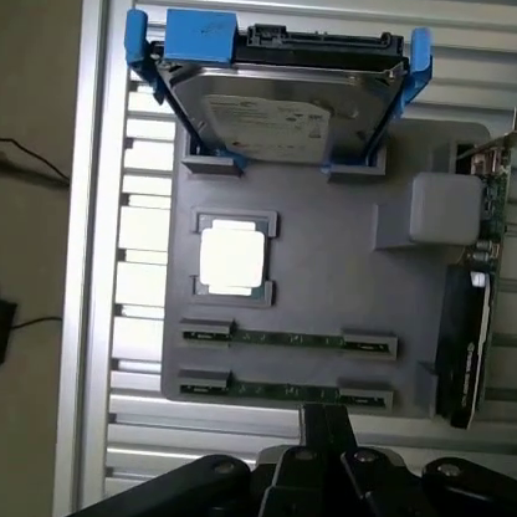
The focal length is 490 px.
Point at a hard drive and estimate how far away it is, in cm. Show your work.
Pixel: (259, 93)
Edge pixels: (146, 80), (408, 101)
Apparent size = sqrt((408 - 146)^2 + (101 - 80)^2) = 263 px
Real size: about 11.2 cm
Depth = focal length * real size / apparent size = 490 * 11.2 / 263 = 20.9 cm
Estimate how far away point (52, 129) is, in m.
1.188
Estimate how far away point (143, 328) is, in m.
0.351
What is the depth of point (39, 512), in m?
1.226
